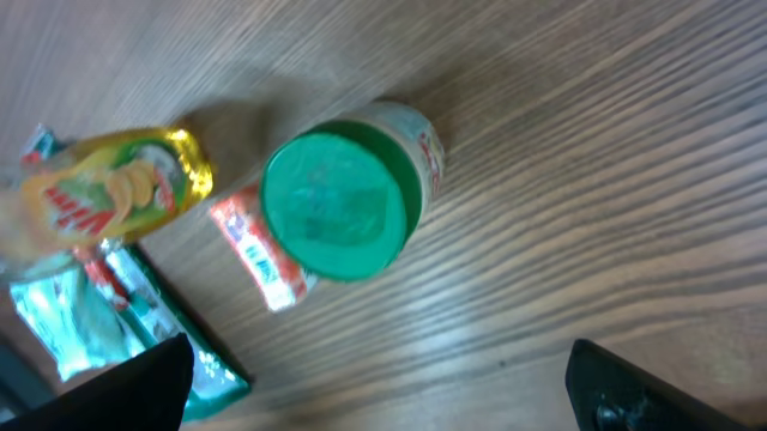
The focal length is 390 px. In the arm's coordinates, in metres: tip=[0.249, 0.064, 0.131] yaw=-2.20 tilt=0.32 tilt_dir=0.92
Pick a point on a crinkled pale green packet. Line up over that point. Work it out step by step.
Crinkled pale green packet: at (91, 335)
Spot straight below the gripper: (461, 176)
Offset right in the image ≈ -0.320 m
Offset up in the image ≈ -0.180 m
Image right, in the arm's axes = (cos(yaw), sin(yaw)) = (cos(-2.20), sin(-2.20)) = (-0.589, -0.808)
Image up, in the arm's axes = (-sin(yaw), cos(yaw)) = (0.808, -0.589)
Move = offset right × image right + offset up × image up = -0.320 × (-0.589, -0.808) + (-0.180) × (0.808, -0.589) = (0.043, 0.365) m
New position = tip + move = (0.249, 0.064) + (0.043, 0.365) = (0.292, 0.429) m
Length of the move = √(0.043² + 0.365²) = 0.368 m
Lined up to begin with (within 0.02 m)? 0.368 ≥ 0.02, so no
